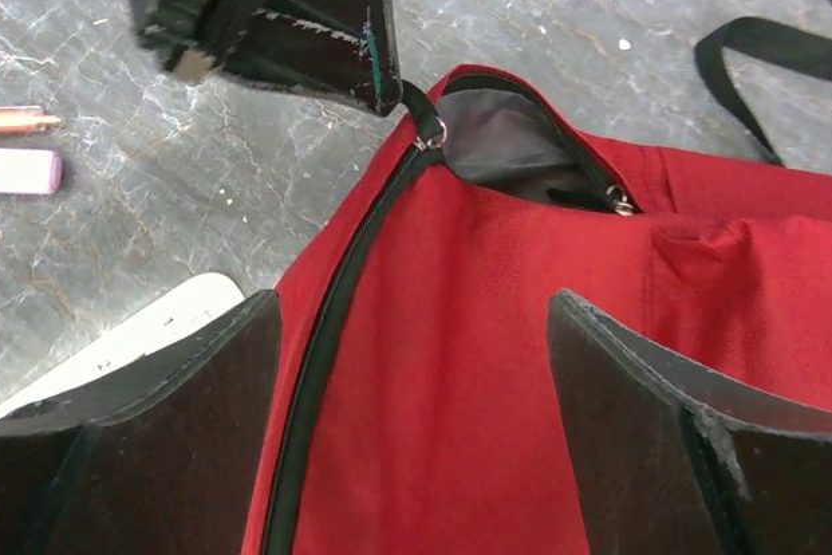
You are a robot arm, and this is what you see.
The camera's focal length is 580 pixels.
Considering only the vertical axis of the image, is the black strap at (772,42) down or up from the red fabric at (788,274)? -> up
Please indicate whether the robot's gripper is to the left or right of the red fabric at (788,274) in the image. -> left
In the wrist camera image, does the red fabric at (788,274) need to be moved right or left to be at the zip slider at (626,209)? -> left
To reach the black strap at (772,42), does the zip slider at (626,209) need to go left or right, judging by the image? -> right
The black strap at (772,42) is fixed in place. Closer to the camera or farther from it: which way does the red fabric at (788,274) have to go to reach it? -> farther
